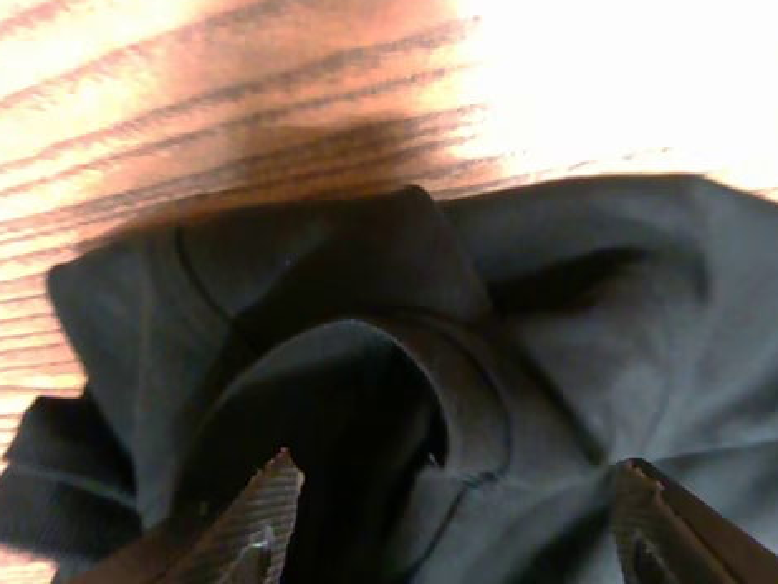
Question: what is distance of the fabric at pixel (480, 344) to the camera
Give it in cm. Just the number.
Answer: 13.2

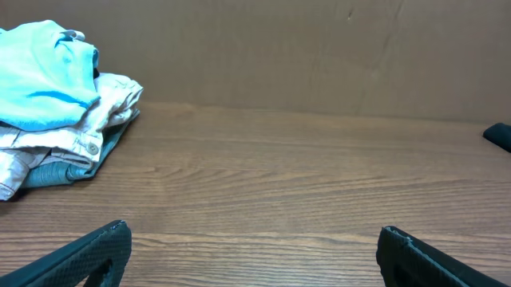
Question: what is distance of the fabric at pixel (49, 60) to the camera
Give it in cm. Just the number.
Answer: 32.3

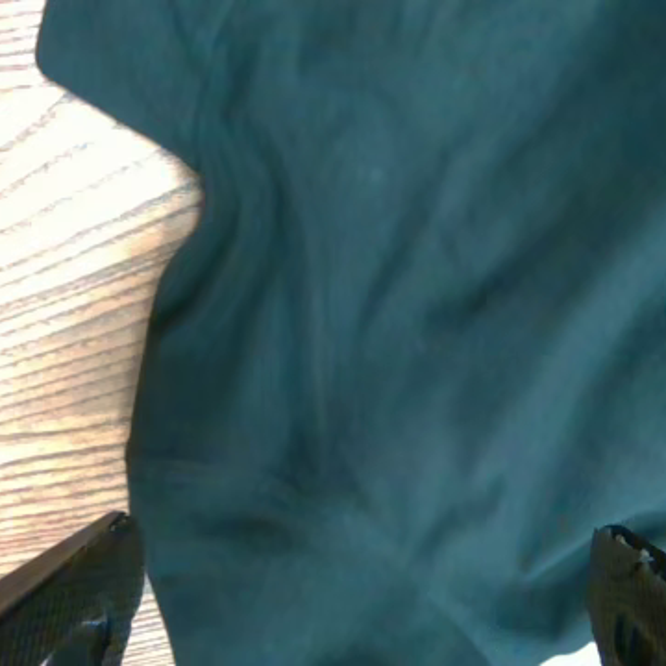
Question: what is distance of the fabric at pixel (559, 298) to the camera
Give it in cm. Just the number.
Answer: 24.6

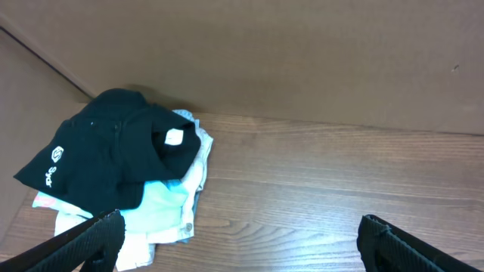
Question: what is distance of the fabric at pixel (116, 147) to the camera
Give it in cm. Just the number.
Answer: 37.5

